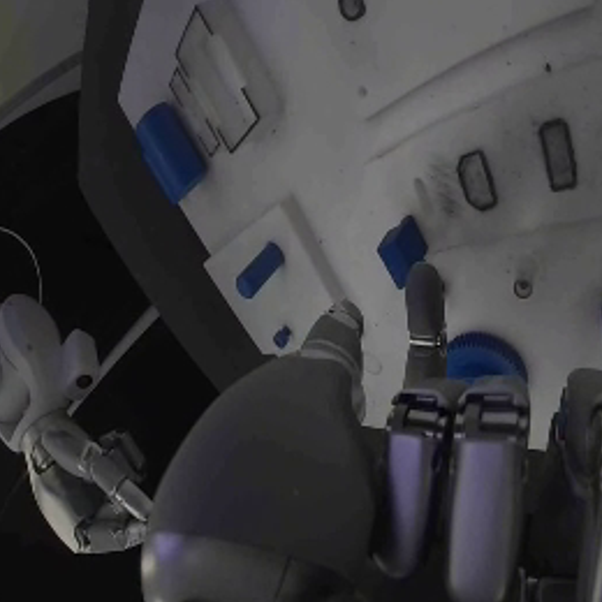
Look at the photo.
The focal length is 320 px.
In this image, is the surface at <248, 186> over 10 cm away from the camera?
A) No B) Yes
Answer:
B
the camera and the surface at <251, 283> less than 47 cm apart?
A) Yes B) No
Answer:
A
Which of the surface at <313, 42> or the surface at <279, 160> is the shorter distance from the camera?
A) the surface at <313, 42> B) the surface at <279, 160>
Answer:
A
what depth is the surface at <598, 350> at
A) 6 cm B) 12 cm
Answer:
B
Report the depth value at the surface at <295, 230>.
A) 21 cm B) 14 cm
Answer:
A
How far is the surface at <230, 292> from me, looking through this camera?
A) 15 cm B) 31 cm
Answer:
B
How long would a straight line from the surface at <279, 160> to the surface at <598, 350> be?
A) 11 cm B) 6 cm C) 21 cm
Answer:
C
